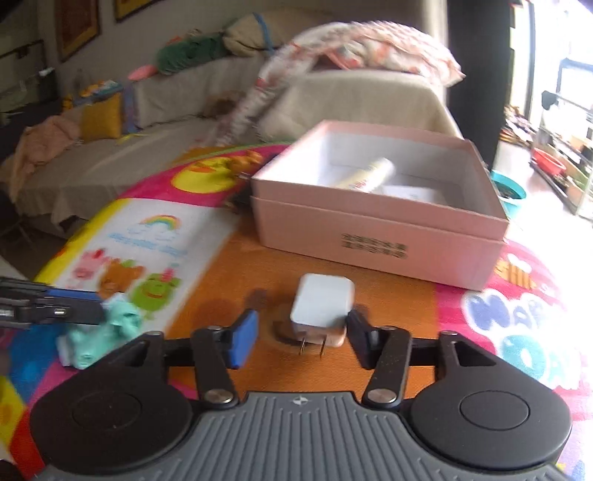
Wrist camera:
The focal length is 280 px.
Query: Given 34 cm, is pixel (161, 328) nearer the camera than that?
Result: yes
Query: So how far away from us is pixel (270, 113) in this picture? In cm, please.
Result: 45.2 cm
Query: Would you say pixel (327, 433) or pixel (76, 288) is farther from the camera?
Result: pixel (76, 288)
Query: Tell which is farther away: pixel (357, 96) or pixel (192, 37).
Result: pixel (192, 37)
Query: How far does the camera sit from pixel (339, 52)? In cm, please.
Result: 39.6 cm
Query: Measure how far pixel (327, 433) and pixel (270, 113) are from each other. In cm, please.
Result: 49.7 cm
